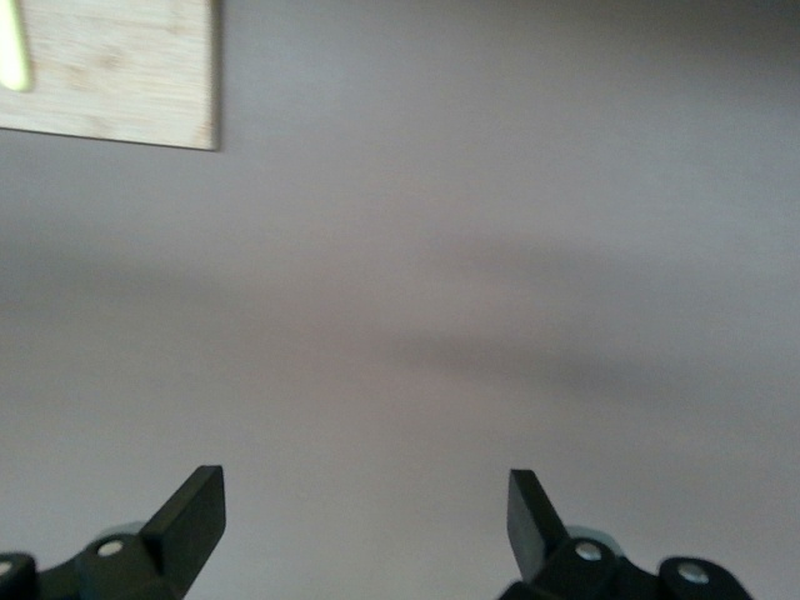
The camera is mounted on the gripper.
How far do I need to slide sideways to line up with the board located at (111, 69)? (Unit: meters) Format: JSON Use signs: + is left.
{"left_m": 0.231}
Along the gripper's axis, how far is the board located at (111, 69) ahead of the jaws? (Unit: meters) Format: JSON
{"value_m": 0.268}
